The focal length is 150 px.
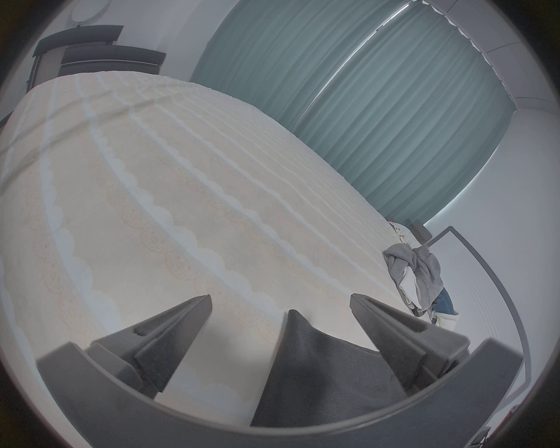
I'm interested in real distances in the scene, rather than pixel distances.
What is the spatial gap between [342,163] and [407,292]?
1308 mm

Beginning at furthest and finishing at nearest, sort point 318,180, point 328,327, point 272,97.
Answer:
point 272,97, point 318,180, point 328,327

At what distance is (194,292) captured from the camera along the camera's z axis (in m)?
0.091

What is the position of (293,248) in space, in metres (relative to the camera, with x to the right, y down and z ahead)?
(0.018, 0.030, 0.185)

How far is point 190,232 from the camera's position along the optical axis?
11.7cm

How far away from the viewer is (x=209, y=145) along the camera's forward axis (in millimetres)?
226

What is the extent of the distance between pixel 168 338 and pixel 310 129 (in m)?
1.591

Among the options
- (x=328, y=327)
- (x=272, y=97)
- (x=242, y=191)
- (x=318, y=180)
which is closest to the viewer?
(x=328, y=327)

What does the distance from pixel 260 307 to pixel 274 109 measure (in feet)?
5.519

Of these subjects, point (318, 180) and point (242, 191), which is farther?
point (318, 180)

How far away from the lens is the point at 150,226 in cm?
9.8

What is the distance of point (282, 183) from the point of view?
288mm

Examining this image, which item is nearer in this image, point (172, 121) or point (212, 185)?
point (212, 185)

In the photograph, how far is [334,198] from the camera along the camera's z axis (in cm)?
46.6

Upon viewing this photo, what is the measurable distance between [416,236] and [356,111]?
52.12 inches

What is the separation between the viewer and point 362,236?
0.391 meters

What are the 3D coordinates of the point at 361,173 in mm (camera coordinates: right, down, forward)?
(789, -492, 1306)

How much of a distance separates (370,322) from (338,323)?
9.8cm

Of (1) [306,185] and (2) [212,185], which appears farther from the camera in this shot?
(1) [306,185]

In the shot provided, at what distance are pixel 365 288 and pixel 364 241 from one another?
18.0cm

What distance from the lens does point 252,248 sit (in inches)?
5.81

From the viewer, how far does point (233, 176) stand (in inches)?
8.19

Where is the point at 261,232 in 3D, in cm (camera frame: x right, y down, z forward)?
(-2.1, 0.9, 17.0)
